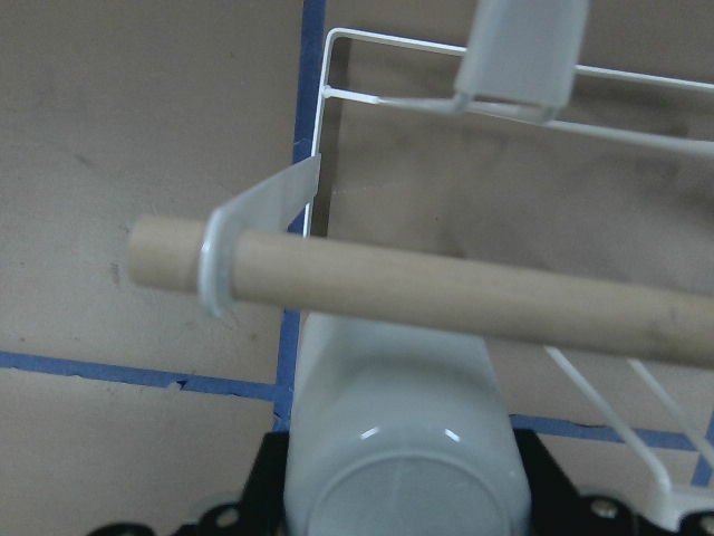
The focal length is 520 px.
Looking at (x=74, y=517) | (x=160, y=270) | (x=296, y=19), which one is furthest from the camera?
(x=74, y=517)

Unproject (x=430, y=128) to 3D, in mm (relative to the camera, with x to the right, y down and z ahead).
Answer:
(34, -68, 249)

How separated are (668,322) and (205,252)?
78 millimetres

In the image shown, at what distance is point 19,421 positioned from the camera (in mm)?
299

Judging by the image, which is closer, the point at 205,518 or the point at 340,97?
the point at 205,518

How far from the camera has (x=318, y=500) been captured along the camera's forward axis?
120 millimetres

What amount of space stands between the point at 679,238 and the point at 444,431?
20.6 centimetres

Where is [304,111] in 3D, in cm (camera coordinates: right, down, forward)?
(-2.6, -7.6, 24.8)

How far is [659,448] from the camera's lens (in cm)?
29.1

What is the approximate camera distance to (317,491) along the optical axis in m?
0.120

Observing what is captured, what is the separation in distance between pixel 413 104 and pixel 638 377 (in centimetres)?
18.9

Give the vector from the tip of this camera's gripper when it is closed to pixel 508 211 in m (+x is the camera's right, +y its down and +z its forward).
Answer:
(0.063, -0.087, 0.098)

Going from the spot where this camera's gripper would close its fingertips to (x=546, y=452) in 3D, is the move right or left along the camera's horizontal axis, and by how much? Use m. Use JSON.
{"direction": "right", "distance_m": 0.037}

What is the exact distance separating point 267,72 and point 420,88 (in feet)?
0.237

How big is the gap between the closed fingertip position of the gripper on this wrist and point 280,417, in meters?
0.146

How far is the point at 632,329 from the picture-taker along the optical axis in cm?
8.7

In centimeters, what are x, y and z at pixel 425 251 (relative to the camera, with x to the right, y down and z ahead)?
(3.4, -0.9, 26.5)

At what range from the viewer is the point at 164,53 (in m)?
0.243

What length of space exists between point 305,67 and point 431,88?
0.060 metres

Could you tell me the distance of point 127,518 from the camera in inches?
12.42

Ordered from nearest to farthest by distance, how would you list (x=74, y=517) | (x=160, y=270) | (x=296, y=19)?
(x=160, y=270) → (x=296, y=19) → (x=74, y=517)

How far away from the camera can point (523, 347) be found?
0.277m

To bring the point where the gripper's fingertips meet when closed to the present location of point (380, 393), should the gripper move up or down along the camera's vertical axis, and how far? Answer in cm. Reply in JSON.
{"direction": "up", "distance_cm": 2.8}

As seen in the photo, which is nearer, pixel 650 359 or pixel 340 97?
pixel 650 359

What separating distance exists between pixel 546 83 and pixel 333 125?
0.549 feet

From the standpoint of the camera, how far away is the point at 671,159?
0.249 metres

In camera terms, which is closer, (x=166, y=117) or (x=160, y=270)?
(x=160, y=270)
